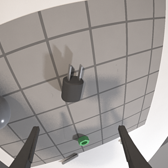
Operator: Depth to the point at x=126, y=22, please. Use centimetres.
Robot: 14.8
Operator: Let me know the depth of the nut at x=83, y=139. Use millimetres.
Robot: 243
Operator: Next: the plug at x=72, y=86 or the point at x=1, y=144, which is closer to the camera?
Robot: plug at x=72, y=86
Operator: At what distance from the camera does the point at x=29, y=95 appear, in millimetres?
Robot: 160
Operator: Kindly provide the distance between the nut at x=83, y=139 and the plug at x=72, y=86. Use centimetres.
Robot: 13.9
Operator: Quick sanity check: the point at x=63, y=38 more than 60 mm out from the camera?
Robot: yes
